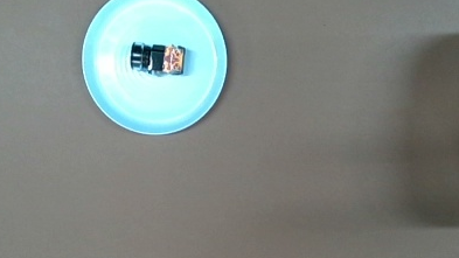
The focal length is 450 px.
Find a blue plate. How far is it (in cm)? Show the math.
Pixel: (147, 103)
Edges: (83, 60), (225, 60)
Size in pixels = 225 - 83 = 142 px
Actual size ~ 18.3 cm
Distance from the camera = focal length * actual size / size in pixels = 450 * 18.3 / 142 = 58.0 cm
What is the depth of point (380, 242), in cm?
62.7
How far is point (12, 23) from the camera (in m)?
0.587
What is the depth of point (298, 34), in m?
0.582
